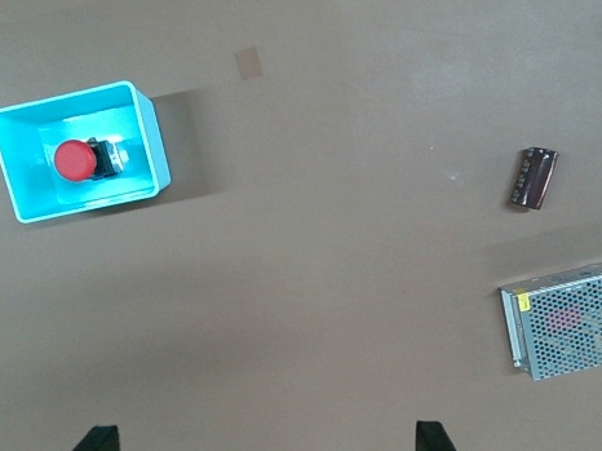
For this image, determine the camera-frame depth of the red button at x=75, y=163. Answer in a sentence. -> The distance between the lens and the red button at x=75, y=163 is 0.462 m.
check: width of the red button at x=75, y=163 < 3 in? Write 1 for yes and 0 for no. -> 1
